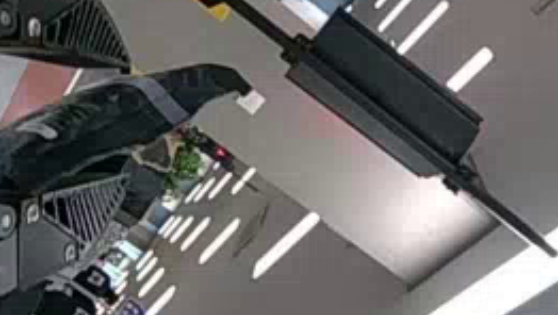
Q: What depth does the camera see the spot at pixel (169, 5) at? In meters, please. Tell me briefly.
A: About 2.14 m.
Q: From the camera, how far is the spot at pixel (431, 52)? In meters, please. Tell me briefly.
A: About 4.80 m from the camera.
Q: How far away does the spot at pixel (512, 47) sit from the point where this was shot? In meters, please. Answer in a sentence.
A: It's 3.46 m away.
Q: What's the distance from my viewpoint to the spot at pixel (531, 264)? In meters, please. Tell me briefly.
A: About 2.11 m.
